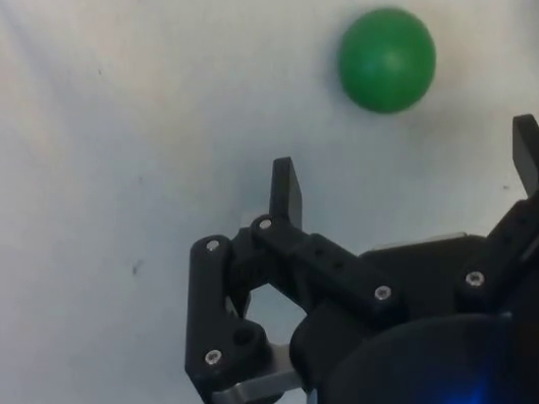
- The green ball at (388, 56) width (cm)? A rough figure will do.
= 4
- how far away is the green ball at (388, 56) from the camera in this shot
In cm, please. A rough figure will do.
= 26
